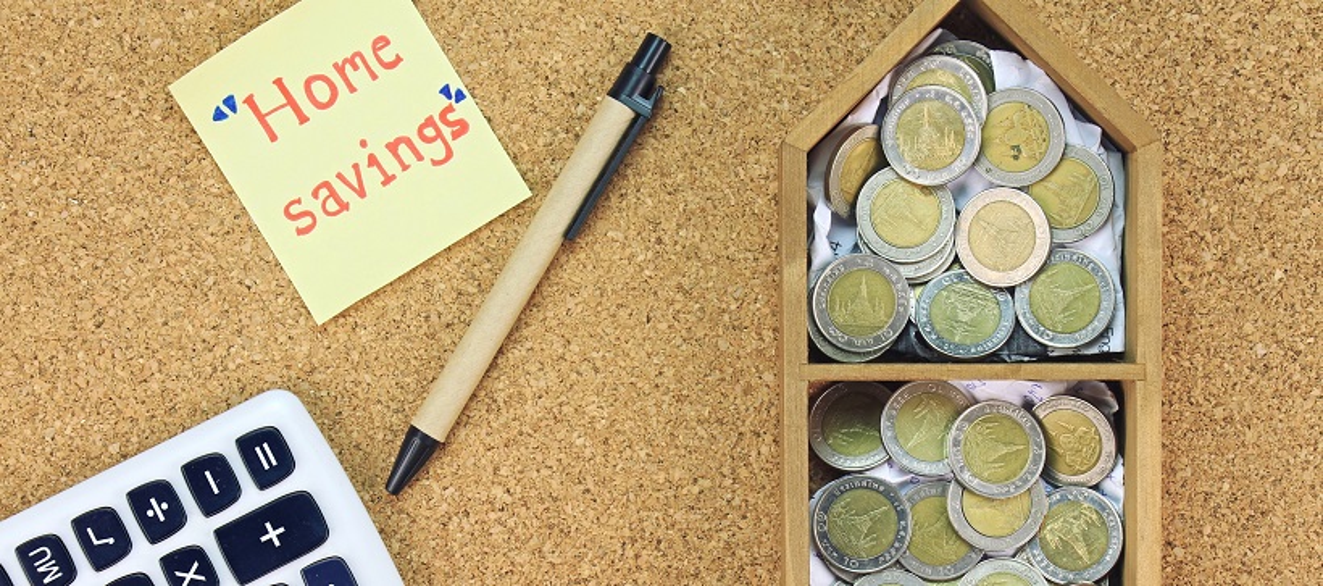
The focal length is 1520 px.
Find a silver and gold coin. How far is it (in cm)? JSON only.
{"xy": [860, 523], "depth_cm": 39.5}
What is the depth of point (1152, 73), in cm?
42.8
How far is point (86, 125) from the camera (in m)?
0.429
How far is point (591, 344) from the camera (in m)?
0.429
